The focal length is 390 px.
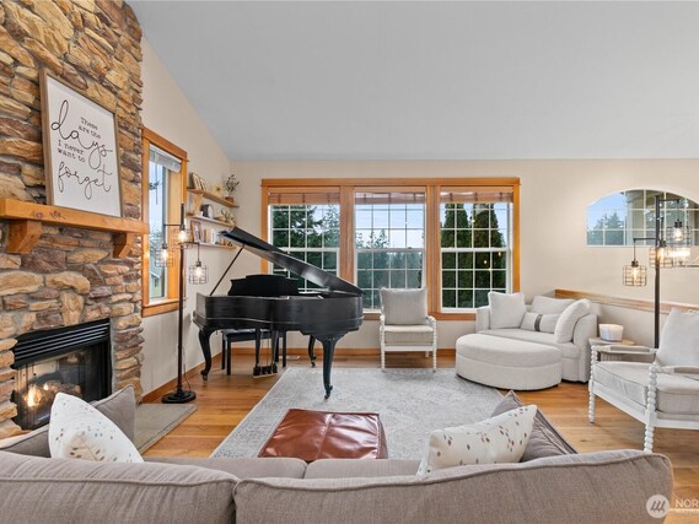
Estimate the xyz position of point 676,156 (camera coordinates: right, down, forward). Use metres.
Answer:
(4.26, -1.38, 4.93)

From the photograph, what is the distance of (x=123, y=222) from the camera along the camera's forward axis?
295 centimetres

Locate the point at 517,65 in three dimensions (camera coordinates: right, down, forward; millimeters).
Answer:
(1612, -1879, 3685)

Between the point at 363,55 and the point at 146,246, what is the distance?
2.64 m

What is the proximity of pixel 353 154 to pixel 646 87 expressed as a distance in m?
3.27

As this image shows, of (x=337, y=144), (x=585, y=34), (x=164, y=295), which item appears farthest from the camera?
(x=337, y=144)

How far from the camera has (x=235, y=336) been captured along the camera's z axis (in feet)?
14.1

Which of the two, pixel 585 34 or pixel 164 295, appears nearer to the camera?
pixel 585 34

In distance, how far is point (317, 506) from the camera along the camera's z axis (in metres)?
0.77

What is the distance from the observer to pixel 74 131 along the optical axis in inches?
102

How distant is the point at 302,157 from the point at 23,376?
385 cm

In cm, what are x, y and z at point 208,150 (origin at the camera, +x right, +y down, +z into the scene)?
(-170, -135, 482)

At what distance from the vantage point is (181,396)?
11.6 feet

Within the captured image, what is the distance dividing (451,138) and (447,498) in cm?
464

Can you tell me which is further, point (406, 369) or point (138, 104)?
point (406, 369)

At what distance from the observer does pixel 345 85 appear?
405cm

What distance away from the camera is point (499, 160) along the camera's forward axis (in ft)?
17.1

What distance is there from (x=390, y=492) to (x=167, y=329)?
362 centimetres

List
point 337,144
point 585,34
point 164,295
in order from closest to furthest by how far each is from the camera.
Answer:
point 585,34 < point 164,295 < point 337,144

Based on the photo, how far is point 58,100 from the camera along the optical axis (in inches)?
97.2

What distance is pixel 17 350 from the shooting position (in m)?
2.29

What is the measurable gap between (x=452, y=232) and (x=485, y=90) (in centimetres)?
196

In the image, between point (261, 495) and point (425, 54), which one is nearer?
point (261, 495)
